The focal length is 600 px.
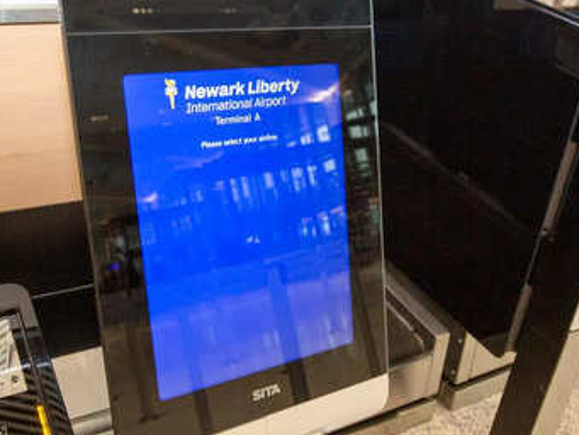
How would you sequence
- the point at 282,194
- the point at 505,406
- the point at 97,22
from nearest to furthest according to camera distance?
the point at 97,22, the point at 282,194, the point at 505,406

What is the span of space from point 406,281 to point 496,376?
0.32 m

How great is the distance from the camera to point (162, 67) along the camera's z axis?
19.5 inches

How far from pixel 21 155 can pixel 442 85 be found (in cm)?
84

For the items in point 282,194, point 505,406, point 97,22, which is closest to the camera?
point 97,22

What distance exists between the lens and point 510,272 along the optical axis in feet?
3.67

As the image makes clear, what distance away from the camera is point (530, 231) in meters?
1.05

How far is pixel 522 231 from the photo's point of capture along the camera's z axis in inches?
42.1

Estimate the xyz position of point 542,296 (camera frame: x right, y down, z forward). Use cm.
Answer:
(42, 13, 101)

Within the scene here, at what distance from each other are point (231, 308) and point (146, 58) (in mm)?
238

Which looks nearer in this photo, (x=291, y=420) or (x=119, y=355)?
(x=119, y=355)

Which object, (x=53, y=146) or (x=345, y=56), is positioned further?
(x=53, y=146)

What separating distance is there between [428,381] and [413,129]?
0.57m

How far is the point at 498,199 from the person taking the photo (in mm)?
1127

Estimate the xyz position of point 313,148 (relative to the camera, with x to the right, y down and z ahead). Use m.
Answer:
(0.02, -0.07, 0.58)

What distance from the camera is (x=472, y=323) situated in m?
1.27

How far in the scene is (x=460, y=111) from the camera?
3.96 ft

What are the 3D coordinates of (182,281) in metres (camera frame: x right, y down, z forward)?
(-0.10, 0.06, 0.53)

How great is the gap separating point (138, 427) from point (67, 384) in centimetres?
27

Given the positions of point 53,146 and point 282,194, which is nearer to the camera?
point 282,194

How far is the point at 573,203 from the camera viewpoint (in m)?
0.94

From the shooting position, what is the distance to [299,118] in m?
0.57

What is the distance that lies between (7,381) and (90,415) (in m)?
0.23
